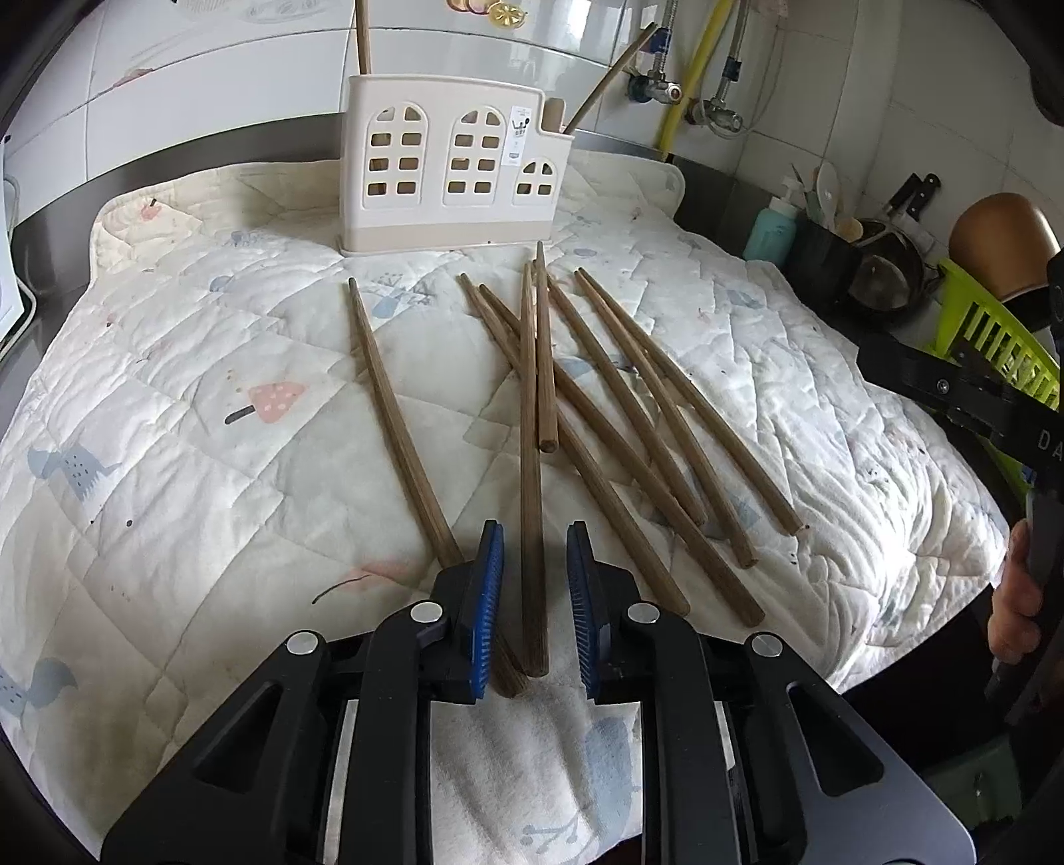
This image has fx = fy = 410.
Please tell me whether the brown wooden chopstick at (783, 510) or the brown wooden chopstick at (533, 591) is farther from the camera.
The brown wooden chopstick at (783, 510)

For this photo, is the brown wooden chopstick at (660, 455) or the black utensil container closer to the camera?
The brown wooden chopstick

